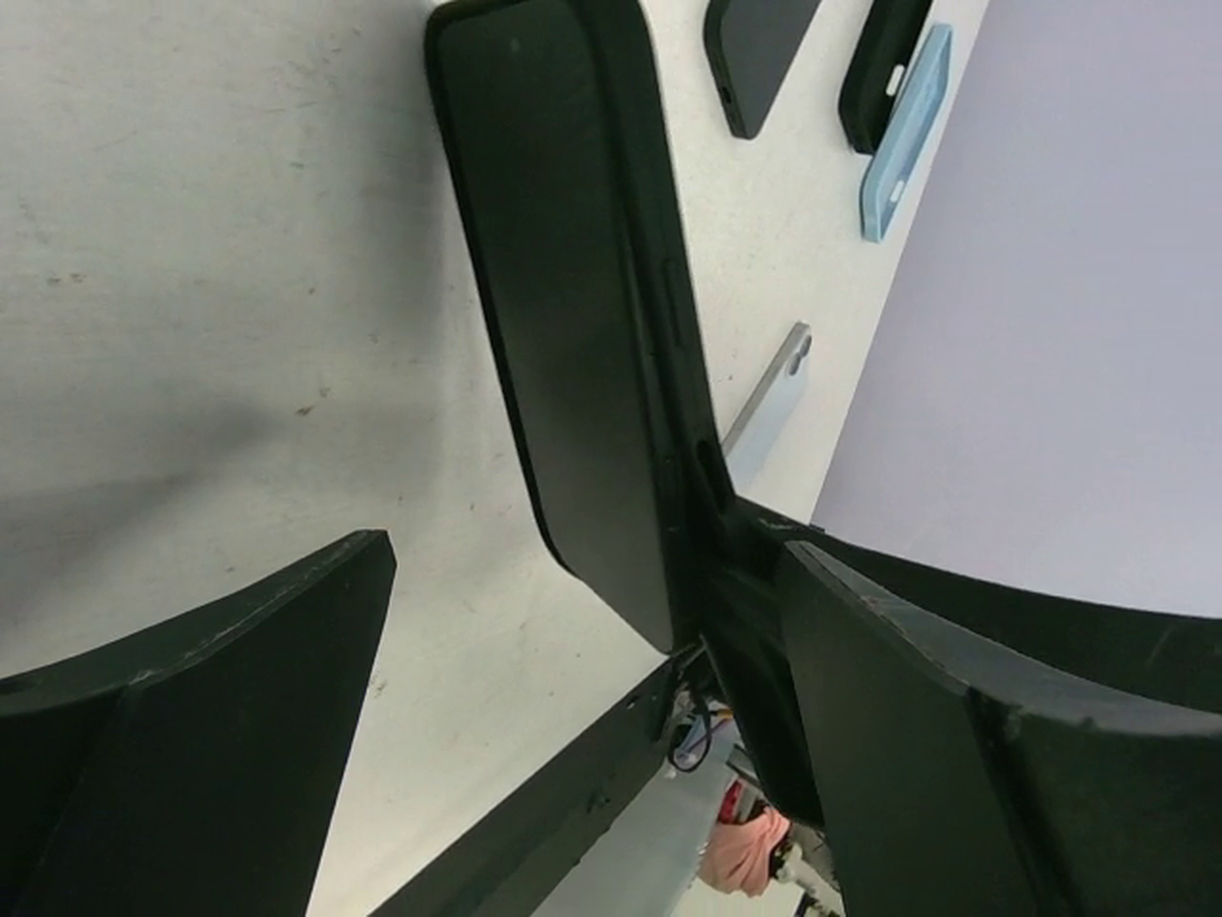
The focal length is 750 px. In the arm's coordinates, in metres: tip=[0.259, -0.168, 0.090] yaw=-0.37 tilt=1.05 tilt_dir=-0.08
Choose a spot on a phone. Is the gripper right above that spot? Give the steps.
Phone: pixel (753, 37)
Spot straight below the gripper: (314, 438)
Gap right in the picture ≈ 0.223 m
Gap up in the picture ≈ 0.065 m
Picture right, in the arm's axes = (cos(yaw), sin(yaw)) = (cos(-0.37), sin(-0.37)) = (0.932, -0.362)
Picture up, in the arm's axes = (-sin(yaw), cos(yaw)) = (0.362, 0.932)
Move = gap right · picture right + gap up · picture up = 0.223 · (0.932, -0.362) + 0.065 · (0.362, 0.932) = (0.231, -0.020) m
Target = tip + move = (0.259, -0.168) + (0.231, -0.020) = (0.490, -0.188) m
Distance to move = √(0.231² + (-0.020)²) = 0.232 m
Lined up (within 0.02 m)? 0.232 ≥ 0.02, so no
